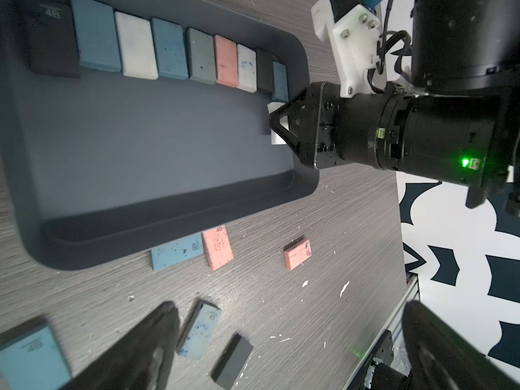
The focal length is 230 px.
**Question:** Lining up with the black eraser at x=46, y=13 — what's the left/right and up/down move for the gripper?
a. right: 16 cm, then down: 11 cm b. right: 16 cm, then up: 11 cm c. left: 16 cm, then down: 11 cm d. left: 16 cm, then up: 11 cm
**Answer:** d. left: 16 cm, then up: 11 cm

**Question:** Which way to the dark eraser at x=264, y=59 from the tool tip, left or right?
a. left b. right
**Answer:** a. left

**Question:** Would the hand remain short of the grey eraser at x=199, y=40 following a 9 cm forward move along its axis?
a. Yes b. No
**Answer:** a. Yes

**Question:** In a straight line, how far is the white eraser at x=134, y=30 from the fingertips?
a. 34 cm b. 23 cm
**Answer:** b. 23 cm

**Question:** Does the hand have to go higher or lower in its camera image to point at the grey eraser at x=199, y=40?
a. down b. up
**Answer:** b. up

**Question:** Gripper-frame vertical error to the dark eraser at x=264, y=59?
a. down: 9 cm b. up: 9 cm
**Answer:** b. up: 9 cm

